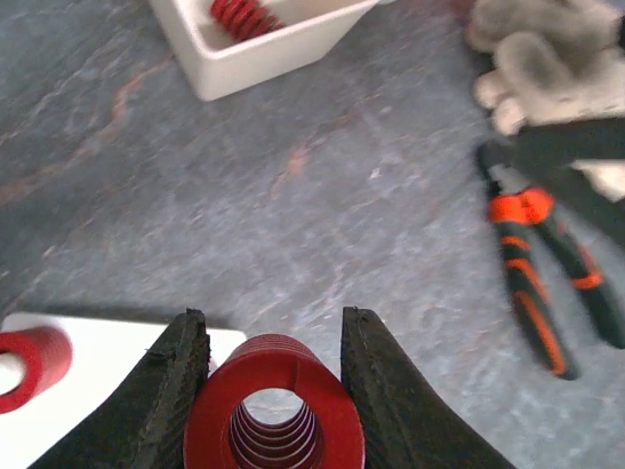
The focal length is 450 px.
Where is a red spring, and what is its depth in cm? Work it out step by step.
Pixel: (240, 12)
Edges: (228, 33), (260, 1)
Span in the image = sqrt((260 - 228)^2 + (33 - 1)^2) = 45 px
True span ≈ 2.7 cm
Depth = focal length * true span / span in the image = 450 * 2.7 / 45 = 27.0 cm
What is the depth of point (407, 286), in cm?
28.6
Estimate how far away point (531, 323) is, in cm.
28.3
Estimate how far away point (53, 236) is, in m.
0.247
